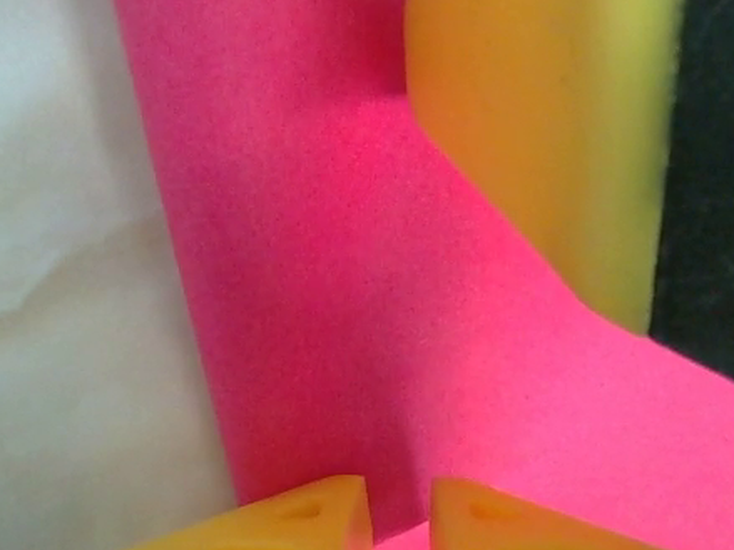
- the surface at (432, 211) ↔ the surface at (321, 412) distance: 3 centimetres.
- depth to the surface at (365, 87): 8 centimetres.
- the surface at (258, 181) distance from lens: 7 centimetres.
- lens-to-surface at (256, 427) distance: 8 centimetres.
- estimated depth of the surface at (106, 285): 7 centimetres.
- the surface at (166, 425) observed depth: 8 centimetres.
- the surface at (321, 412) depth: 9 centimetres.
